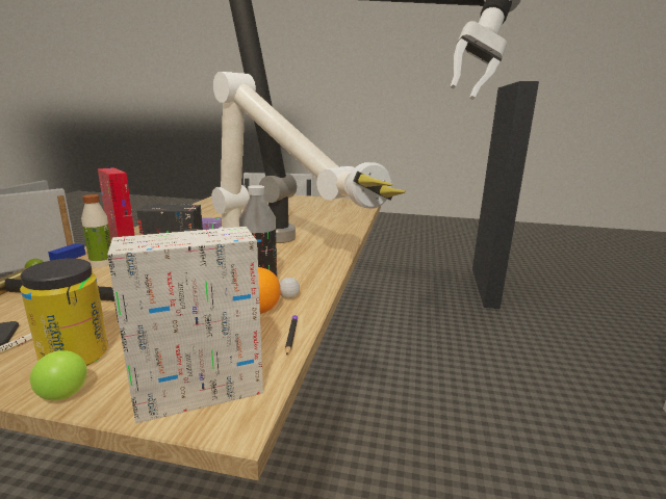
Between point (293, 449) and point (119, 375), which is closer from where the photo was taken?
point (119, 375)

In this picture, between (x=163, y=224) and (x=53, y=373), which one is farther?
(x=163, y=224)

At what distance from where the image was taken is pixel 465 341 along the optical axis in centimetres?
233.1

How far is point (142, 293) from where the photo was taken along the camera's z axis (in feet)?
1.355

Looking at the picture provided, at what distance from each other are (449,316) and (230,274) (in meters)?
2.361

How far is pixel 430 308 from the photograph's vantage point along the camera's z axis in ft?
8.906

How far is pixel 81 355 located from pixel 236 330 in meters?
0.237

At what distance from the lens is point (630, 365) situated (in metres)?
2.144

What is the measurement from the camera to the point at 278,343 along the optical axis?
24.24 inches

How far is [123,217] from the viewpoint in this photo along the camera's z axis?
3.112 ft

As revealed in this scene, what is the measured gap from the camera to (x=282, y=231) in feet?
3.474

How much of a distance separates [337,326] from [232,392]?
1993 mm

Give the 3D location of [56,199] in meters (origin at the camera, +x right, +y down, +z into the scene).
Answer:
(-1.293, -0.236, 1.922)

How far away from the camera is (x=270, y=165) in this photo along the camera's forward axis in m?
1.026

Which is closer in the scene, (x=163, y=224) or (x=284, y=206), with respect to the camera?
(x=163, y=224)

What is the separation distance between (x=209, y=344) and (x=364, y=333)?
78.68 inches

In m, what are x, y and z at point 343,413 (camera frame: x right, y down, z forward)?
(0.047, 0.702, 1.760)
